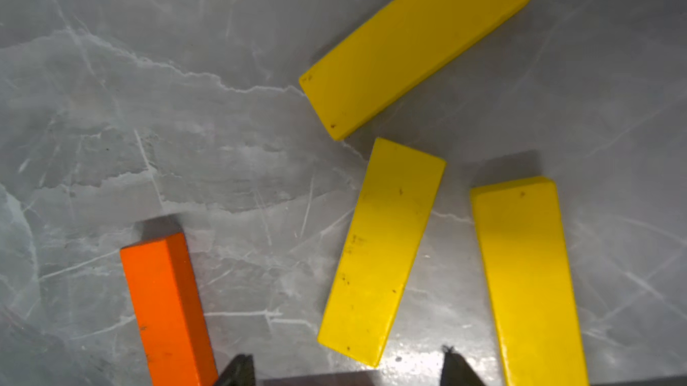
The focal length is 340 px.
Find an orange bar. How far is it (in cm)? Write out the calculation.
Pixel: (158, 268)
Opposite edges: (141, 337), (204, 321)
Apparent span = √((204 − 141)² + (337 − 321)²) = 65 px
Physical span ≈ 3.3 cm
Depth = focal length × physical span / apparent span = 340 × 3.3 / 65 = 17.3 cm
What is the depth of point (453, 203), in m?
0.151
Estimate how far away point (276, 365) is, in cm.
17.8
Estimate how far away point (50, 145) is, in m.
0.197
